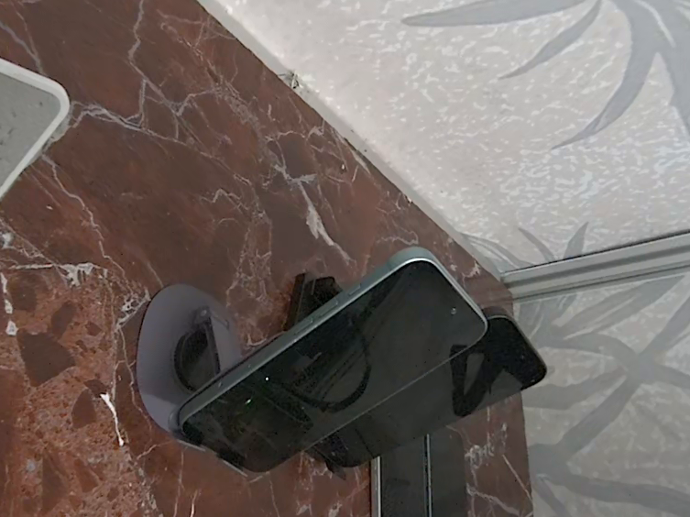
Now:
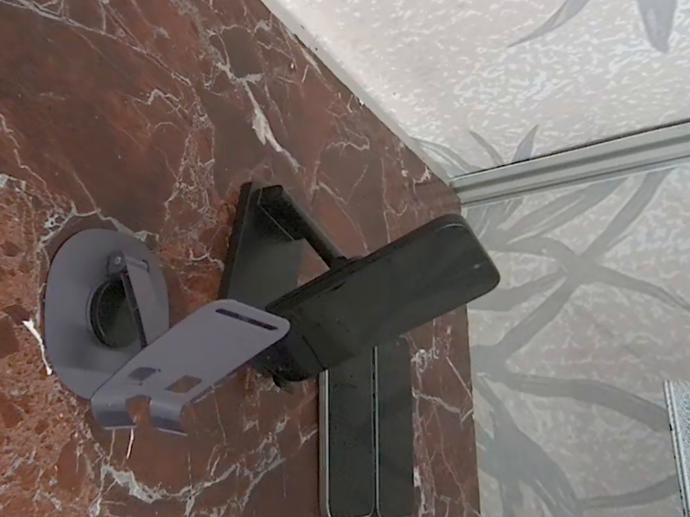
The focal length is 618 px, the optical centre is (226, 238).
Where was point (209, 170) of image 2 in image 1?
[266, 261]
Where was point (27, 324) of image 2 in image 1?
[104, 397]
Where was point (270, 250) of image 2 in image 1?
hidden
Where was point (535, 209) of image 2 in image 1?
[590, 305]
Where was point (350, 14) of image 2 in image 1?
[397, 119]
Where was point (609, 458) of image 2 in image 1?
out of view
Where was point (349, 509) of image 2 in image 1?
out of view
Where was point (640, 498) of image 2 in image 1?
out of view
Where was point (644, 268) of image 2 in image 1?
out of view
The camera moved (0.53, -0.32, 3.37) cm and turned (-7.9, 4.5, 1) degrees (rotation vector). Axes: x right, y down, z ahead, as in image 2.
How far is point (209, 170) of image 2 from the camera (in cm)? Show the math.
Same point in image 1: (266, 261)
Lens distortion: small
Without the rotation = (266, 261) rotated by (7.9, -4.5, -1) degrees = (217, 175)
Parallax in x = 217 - 209 = 8 px, too small to triangulate
Depth by eye ≈ 40.8 cm
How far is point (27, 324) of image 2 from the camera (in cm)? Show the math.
Same point in image 1: (104, 397)
Lens distortion: small, but non-square pixels can throw off triangulation
Depth by eye ≈ 28.5 cm
